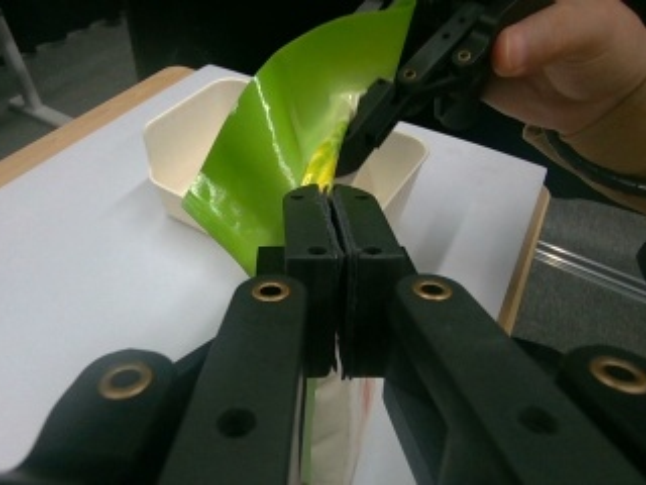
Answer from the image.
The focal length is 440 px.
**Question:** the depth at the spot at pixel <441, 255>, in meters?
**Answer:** 0.42 m.

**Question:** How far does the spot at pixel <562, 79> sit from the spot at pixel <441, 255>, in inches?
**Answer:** 8 in.

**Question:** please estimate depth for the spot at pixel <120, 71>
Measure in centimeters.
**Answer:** 201 cm.

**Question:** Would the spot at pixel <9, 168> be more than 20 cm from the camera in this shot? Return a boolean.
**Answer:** True

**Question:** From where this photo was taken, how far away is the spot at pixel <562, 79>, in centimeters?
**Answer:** 23 cm.

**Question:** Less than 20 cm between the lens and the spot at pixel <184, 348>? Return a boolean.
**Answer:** False

